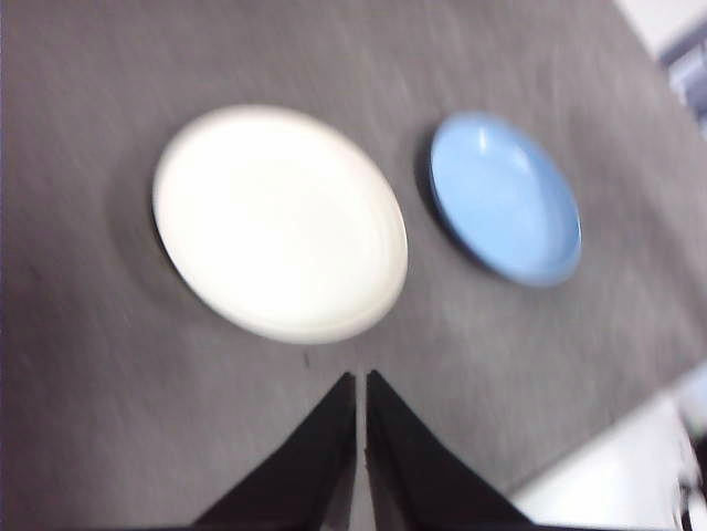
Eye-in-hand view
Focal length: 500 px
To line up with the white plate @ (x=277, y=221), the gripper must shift left.
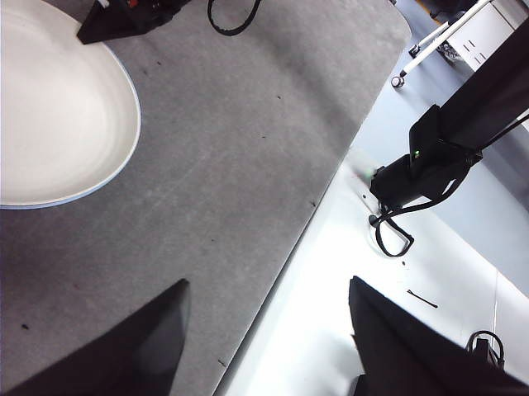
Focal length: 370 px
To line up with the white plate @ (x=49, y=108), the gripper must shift left.
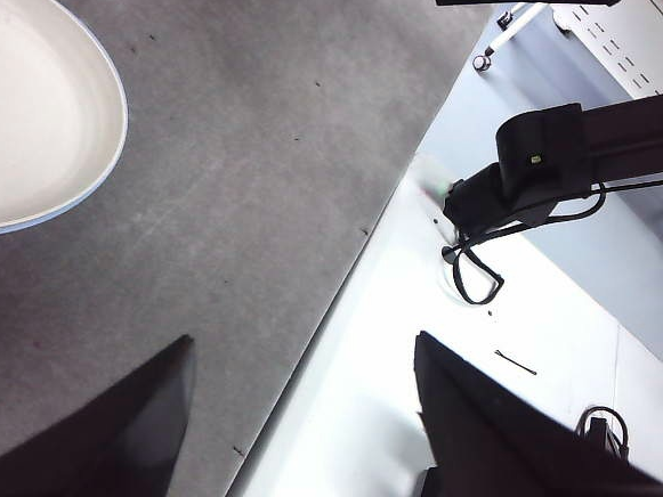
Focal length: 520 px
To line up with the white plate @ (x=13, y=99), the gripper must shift left.
